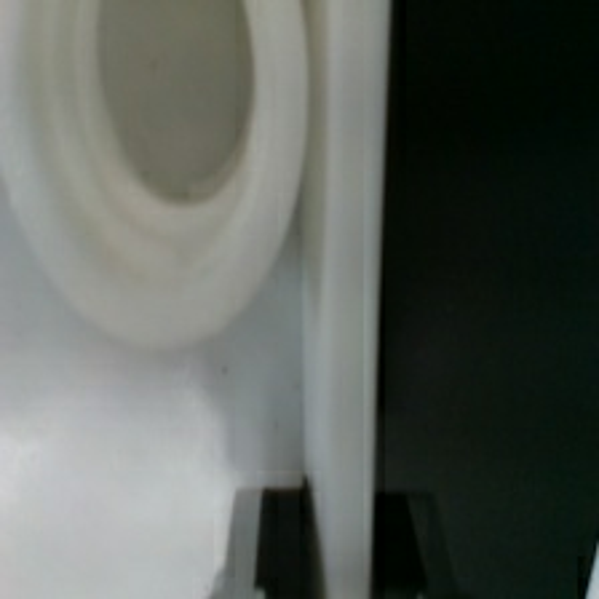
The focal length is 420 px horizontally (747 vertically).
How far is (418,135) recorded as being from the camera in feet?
0.31

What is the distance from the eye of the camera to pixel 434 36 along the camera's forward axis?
9.0 centimetres
